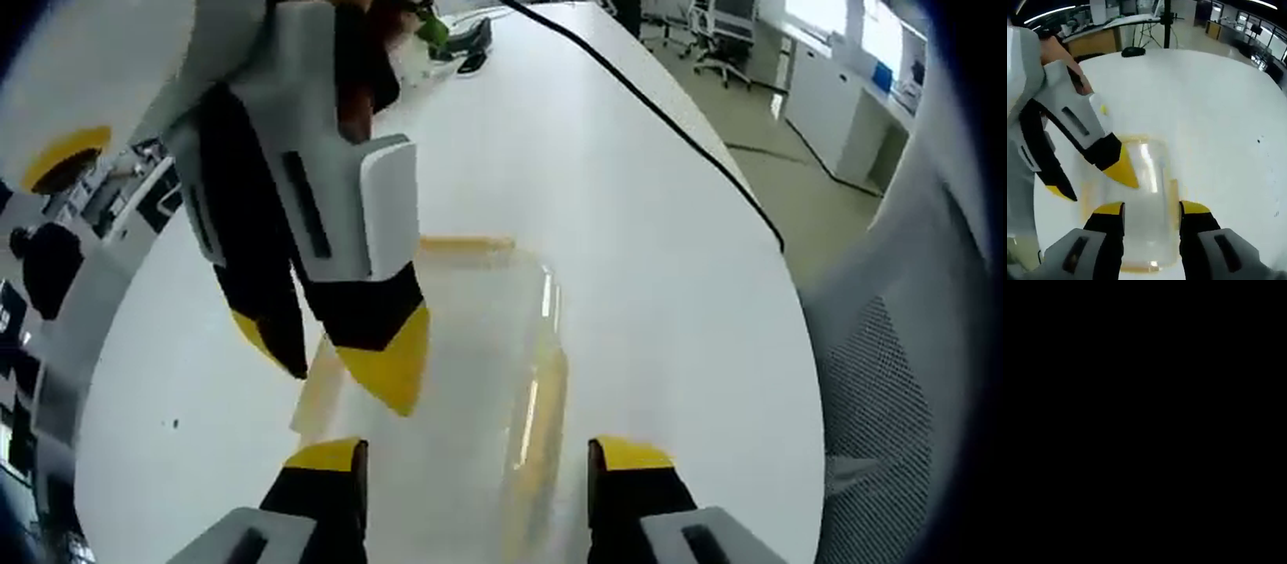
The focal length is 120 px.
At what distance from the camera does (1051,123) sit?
27.9cm

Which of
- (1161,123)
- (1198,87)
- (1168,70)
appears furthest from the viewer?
(1168,70)

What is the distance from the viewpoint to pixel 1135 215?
7.04 inches

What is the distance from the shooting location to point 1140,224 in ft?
0.560

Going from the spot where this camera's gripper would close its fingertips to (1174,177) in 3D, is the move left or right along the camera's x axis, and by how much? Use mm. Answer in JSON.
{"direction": "right", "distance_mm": 33}

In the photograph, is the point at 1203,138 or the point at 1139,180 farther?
the point at 1203,138

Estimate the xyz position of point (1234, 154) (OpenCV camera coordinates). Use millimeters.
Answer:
(187, 31, 217)

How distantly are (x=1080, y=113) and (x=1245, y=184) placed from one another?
293 millimetres

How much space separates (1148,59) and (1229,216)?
0.536 meters

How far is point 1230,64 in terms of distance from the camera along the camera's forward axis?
418 millimetres

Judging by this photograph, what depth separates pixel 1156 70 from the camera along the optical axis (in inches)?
14.06

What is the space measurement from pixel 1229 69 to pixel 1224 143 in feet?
1.354

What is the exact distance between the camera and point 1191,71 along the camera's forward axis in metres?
0.355

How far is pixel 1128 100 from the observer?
29.3cm

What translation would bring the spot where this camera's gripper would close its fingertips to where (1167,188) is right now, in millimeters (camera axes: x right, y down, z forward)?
(20, 24, 72)

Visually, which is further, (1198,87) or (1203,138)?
(1198,87)

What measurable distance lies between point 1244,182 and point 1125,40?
2321 millimetres

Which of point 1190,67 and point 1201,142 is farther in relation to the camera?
point 1190,67

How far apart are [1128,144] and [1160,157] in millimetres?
67

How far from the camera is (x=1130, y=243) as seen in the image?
0.504 ft

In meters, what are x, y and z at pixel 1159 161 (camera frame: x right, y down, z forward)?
(0.023, 0.039, 0.221)

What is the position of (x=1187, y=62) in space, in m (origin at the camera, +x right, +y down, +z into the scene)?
(0.150, -0.298, 0.389)

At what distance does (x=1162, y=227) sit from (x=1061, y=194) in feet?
0.528

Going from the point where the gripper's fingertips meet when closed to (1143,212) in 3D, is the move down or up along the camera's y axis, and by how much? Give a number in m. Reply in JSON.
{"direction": "down", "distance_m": 0.062}

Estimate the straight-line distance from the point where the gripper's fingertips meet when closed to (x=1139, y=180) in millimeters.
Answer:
87

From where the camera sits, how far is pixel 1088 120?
0.074 metres

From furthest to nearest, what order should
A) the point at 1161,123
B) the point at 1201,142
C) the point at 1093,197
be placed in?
the point at 1161,123 → the point at 1201,142 → the point at 1093,197
